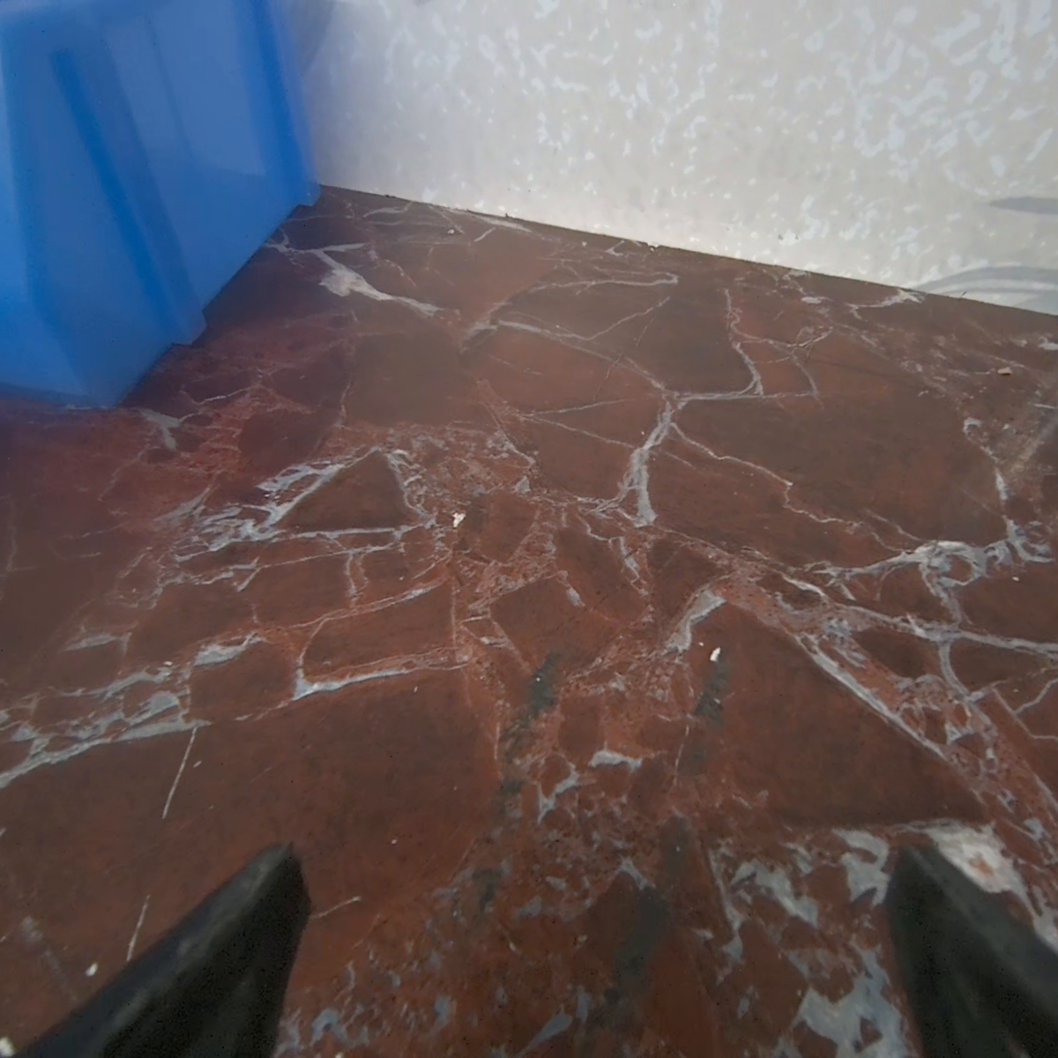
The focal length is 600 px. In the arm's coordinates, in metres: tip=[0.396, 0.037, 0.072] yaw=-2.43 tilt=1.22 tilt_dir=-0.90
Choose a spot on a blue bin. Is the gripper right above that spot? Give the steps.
Blue bin: at (33, 167)
Going straight down, the gripper lands at: (555, 955)
Gap right in the image ≈ -0.173 m
Gap up in the image ≈ 0.177 m
Image right, in the arm's axes = (cos(yaw), sin(yaw)) = (cos(-2.43), sin(-2.43)) = (-0.757, -0.653)
Image up, in the arm's axes = (-sin(yaw), cos(yaw)) = (0.653, -0.757)
Move = gap right × image right + gap up × image up = -0.173 × (-0.757, -0.653) + 0.177 × (0.653, -0.757) = (0.247, -0.021) m
New position = tip + move = (0.396, 0.037) + (0.247, -0.021) = (0.643, 0.016) m
Length of the move = √(0.247² + (-0.021)²) = 0.248 m
Lined up (within 0.02 m)? 0.248 ≥ 0.02, so no
